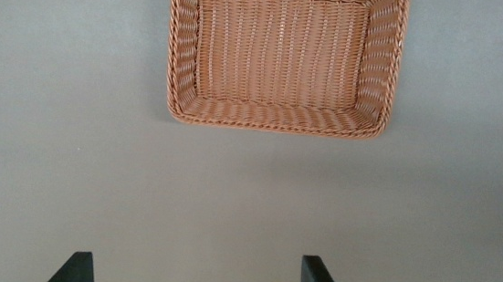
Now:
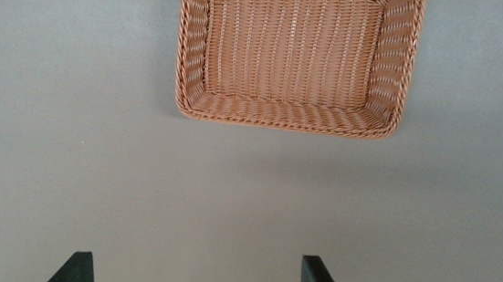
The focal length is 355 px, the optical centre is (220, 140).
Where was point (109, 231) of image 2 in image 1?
[106, 236]
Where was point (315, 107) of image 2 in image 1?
[305, 109]
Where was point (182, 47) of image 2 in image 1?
[172, 53]
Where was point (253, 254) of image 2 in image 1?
[249, 256]
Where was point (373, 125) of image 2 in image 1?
[363, 125]
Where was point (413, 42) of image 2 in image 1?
[398, 43]
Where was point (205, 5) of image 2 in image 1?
[195, 12]
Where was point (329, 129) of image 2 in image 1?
[319, 130]
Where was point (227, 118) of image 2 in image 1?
[219, 121]
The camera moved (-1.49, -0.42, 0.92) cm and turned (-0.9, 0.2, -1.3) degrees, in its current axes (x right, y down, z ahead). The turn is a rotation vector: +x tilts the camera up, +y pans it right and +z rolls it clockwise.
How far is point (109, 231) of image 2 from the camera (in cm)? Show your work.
Match in image 1: (106, 236)
Lens distortion: small
With the camera's turn undone = (106, 236) rotated by (0.9, -0.2, 1.3) degrees = (103, 228)
Disparity in x = 103 − 109 = -6 px, too small to triangulate
Depth ≈ 66.6 cm
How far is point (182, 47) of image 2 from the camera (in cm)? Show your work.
Match in image 1: (172, 53)
Lens distortion: small
With the camera's turn undone = (172, 53) rotated by (0.9, -0.2, 1.3) degrees = (173, 46)
Disparity in x = 173 − 182 = -9 px, too small to triangulate
Depth ≈ 51.8 cm
